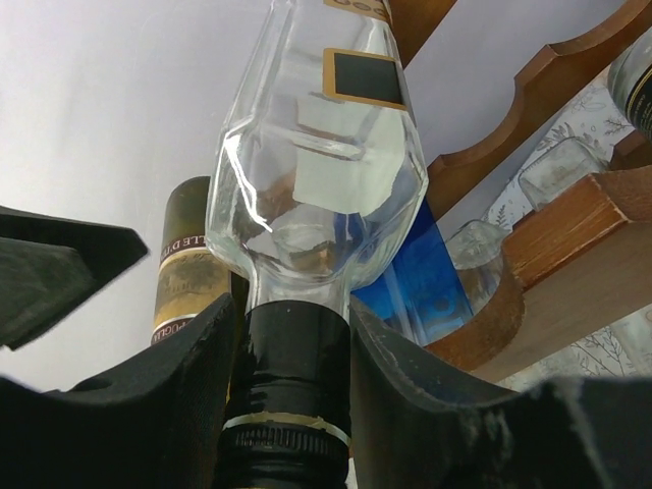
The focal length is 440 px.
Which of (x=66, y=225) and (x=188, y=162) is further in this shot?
(x=188, y=162)

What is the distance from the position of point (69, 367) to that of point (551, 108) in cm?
61.6

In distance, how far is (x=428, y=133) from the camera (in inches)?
20.00

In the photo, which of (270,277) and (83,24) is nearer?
(270,277)

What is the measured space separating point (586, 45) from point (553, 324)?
0.811 feet

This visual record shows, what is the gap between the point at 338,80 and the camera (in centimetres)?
14.4

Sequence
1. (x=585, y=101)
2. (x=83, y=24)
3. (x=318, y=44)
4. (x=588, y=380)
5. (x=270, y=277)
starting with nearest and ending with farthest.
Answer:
(x=588, y=380) < (x=270, y=277) < (x=318, y=44) < (x=83, y=24) < (x=585, y=101)

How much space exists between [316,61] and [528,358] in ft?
0.380

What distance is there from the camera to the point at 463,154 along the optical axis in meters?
0.343

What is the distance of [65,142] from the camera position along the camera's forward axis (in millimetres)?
420

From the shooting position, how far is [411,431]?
62 millimetres

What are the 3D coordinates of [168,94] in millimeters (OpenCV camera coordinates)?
(-154, -147, 418)

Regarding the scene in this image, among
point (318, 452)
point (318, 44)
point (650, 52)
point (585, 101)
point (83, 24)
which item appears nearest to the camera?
point (318, 452)

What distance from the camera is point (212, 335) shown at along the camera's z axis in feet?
0.341

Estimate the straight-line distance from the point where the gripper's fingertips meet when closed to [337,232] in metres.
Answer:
0.038

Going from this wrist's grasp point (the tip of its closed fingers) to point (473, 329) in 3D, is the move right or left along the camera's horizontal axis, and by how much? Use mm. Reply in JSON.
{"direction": "right", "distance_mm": 59}

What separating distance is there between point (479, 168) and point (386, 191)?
0.239 metres

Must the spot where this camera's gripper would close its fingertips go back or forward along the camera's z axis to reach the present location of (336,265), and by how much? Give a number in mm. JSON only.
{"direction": "back", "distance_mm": 28}

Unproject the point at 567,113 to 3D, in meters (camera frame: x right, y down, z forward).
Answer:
(0.241, -0.131, 0.461)

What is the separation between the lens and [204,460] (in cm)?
9.0

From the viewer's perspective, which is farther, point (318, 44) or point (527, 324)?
point (318, 44)

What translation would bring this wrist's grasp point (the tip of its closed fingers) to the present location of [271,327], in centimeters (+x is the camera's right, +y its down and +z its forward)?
(0.0, 0.0, -4.1)

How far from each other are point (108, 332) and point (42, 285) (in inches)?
18.90

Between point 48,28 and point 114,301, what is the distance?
307mm

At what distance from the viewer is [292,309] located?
0.363 feet

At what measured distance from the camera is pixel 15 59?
1.226 feet

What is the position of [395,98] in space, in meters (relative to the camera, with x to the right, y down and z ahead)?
(0.022, -0.046, 0.143)
